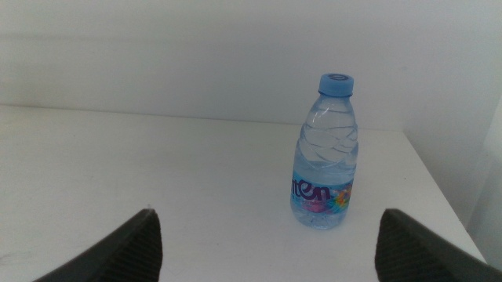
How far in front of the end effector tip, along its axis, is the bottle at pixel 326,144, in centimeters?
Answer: 22.3cm.
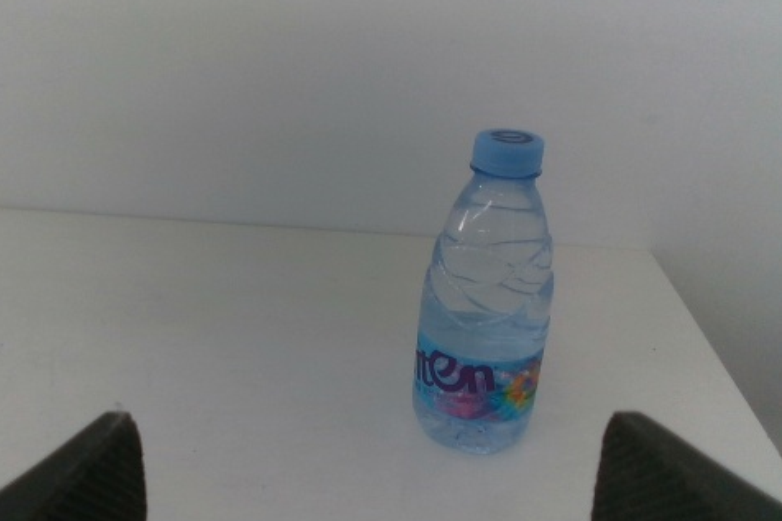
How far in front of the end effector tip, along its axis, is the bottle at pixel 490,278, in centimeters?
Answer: 22.3cm.
